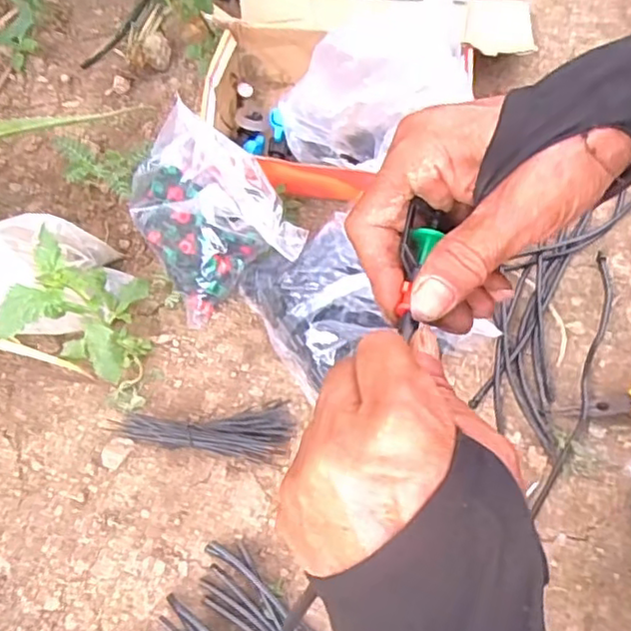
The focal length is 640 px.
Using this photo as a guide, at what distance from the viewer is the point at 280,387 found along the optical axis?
64.8 cm

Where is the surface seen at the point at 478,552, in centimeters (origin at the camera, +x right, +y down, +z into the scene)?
(4.9, 7.1, 19.0)

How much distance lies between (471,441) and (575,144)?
4.58 inches

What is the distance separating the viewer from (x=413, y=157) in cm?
24.7

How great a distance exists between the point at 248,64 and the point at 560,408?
534 millimetres

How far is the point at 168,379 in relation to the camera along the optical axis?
25.87 inches

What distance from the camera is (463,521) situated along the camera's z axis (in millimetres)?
194

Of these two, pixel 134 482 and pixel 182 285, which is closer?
pixel 134 482

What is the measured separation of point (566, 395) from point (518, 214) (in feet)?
1.501

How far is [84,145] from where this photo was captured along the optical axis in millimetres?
815

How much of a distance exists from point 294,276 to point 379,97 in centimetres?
20.5

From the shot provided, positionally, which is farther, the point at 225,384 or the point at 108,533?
the point at 225,384

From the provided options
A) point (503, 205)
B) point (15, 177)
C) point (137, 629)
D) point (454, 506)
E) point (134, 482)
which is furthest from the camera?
point (15, 177)

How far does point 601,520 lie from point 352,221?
465mm

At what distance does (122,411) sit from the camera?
2.089 feet

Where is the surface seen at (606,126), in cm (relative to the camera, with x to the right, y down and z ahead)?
(10.9, -7.1, 23.7)

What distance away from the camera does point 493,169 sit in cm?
24.2

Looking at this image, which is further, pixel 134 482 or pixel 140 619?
pixel 134 482

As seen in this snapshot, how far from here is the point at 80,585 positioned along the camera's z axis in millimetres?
559

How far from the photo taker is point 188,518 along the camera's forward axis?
1.910 feet

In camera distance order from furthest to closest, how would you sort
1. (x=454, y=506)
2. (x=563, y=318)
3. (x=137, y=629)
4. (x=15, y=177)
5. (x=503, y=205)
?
1. (x=15, y=177)
2. (x=563, y=318)
3. (x=137, y=629)
4. (x=503, y=205)
5. (x=454, y=506)

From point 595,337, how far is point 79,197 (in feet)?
2.024

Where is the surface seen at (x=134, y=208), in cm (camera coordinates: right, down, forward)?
(-20.5, -12.2, 72.0)
